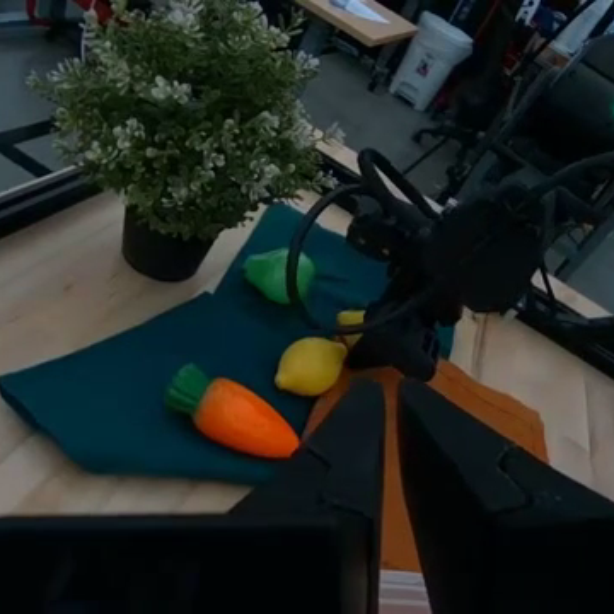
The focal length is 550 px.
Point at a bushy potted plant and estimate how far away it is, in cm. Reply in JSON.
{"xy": [190, 135], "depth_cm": 33.4}
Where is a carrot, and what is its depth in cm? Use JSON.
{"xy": [236, 417], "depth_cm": 34.4}
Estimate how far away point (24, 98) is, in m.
2.28
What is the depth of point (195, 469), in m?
0.33
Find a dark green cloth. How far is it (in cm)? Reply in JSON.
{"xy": [84, 398], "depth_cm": 33.2}
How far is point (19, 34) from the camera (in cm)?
264.9
